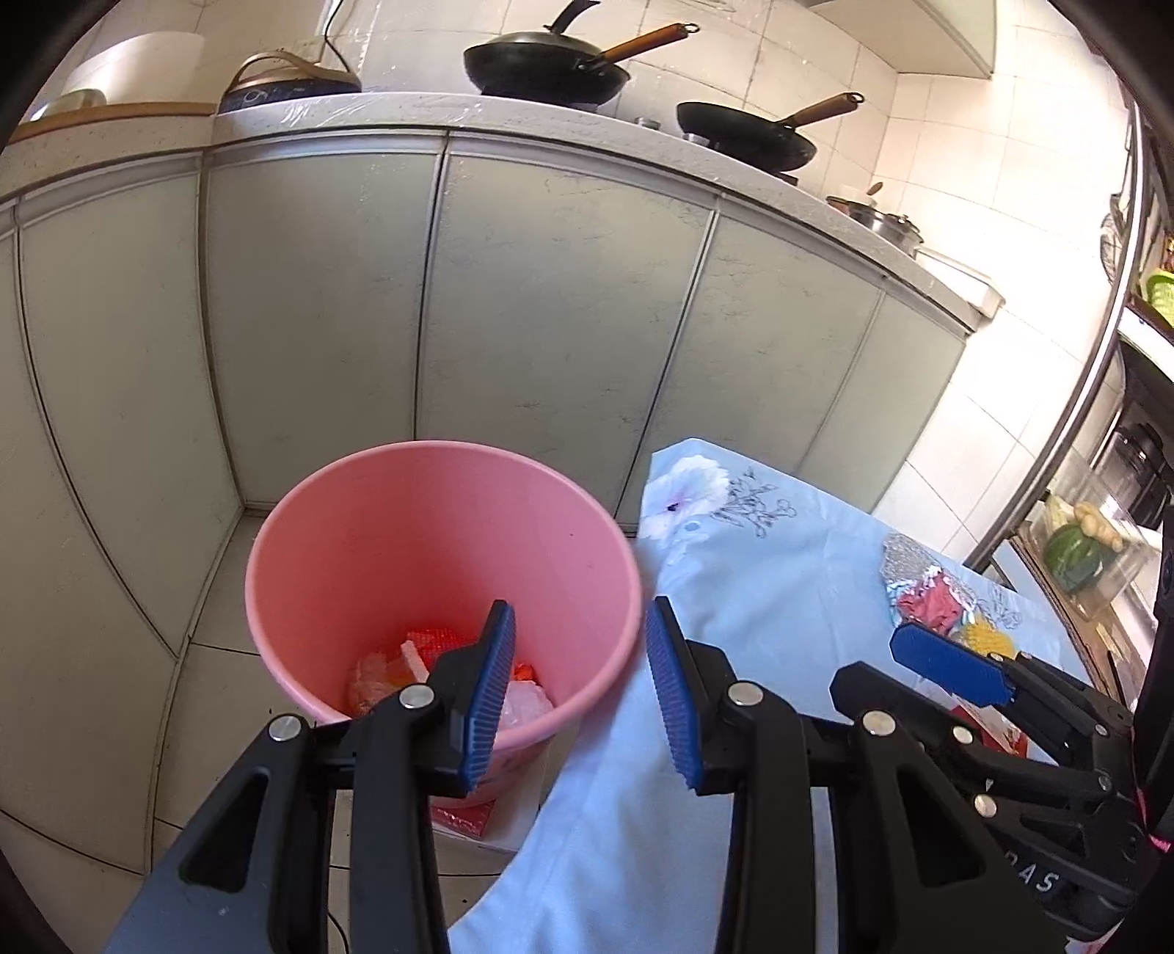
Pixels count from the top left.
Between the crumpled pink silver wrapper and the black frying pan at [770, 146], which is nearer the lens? the crumpled pink silver wrapper
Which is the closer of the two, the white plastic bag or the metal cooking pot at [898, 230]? the white plastic bag
